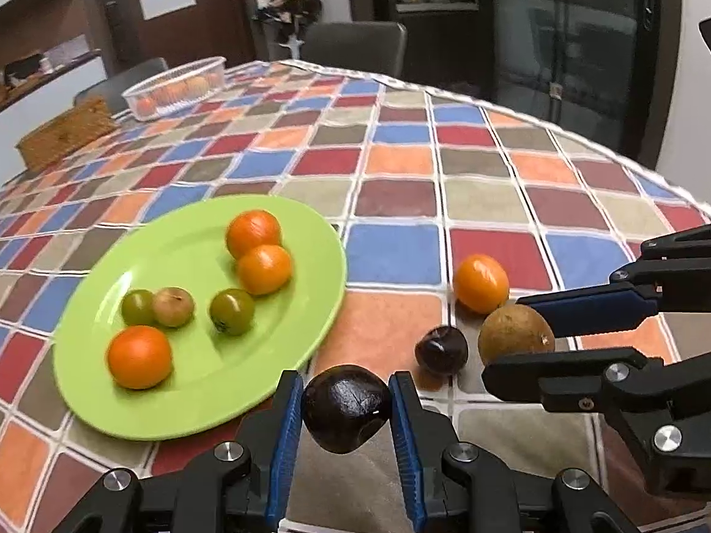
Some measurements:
the depth move for the green plate at (203, 409) to reach the dark plum, relative to the camera, is closer
Relative to the green plate at (203, 409), the dark plum is on the right in the image.
